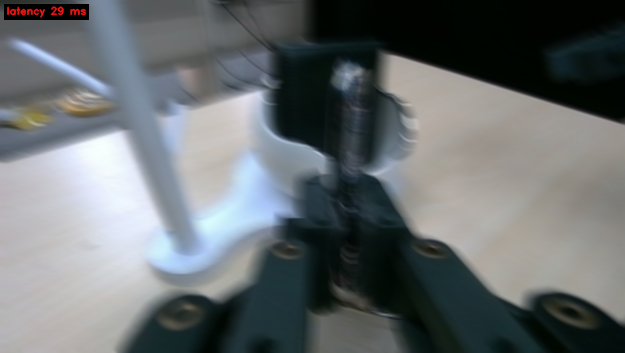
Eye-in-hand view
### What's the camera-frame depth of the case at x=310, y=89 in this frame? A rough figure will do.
approximately 236 mm

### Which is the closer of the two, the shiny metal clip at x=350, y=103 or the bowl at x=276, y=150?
the shiny metal clip

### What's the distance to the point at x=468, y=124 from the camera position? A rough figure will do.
approximately 433 mm

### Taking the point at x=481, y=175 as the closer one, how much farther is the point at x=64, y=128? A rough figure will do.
approximately 1367 mm

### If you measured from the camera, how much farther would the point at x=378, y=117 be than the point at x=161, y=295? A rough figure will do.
approximately 52 mm

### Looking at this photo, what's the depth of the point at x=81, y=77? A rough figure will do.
approximately 168 mm

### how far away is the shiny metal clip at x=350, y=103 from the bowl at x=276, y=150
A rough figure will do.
approximately 147 mm

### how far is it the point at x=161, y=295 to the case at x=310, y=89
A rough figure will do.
approximately 185 mm

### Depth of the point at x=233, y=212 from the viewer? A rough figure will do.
approximately 277 mm

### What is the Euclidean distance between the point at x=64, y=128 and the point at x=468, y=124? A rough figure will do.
approximately 2015 mm

